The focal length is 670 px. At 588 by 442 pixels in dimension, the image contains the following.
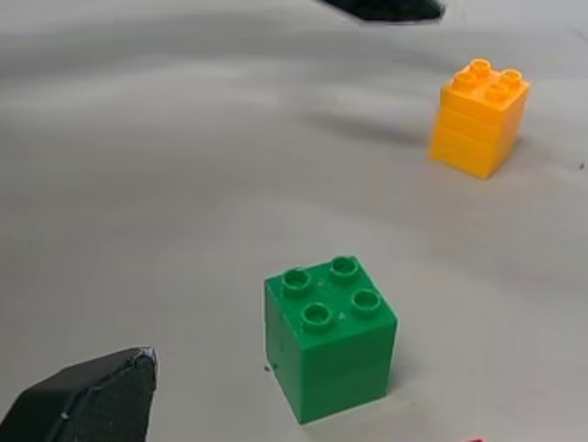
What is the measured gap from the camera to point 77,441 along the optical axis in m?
0.071

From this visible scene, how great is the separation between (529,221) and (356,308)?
5.30 inches

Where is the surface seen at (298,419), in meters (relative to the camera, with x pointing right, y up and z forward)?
(0.001, -0.064, 0.214)

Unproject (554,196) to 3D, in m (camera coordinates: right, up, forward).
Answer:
(0.122, 0.012, 0.315)

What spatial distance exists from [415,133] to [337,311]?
0.564ft

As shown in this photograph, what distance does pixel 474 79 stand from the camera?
30.8cm

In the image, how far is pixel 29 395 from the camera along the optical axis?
78mm

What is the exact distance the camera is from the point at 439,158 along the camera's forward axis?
33.2 cm

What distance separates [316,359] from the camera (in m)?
0.197

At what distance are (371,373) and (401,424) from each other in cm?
2.2

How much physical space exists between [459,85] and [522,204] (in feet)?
0.200

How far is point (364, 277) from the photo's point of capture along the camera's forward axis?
211 millimetres

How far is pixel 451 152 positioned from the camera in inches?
12.76

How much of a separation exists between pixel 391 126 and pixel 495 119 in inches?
2.65

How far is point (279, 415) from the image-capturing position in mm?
218

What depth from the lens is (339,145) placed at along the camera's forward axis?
0.340 m

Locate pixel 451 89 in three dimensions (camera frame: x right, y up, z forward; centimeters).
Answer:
(7.1, 5.9, 30.7)

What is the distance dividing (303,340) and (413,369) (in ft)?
0.192
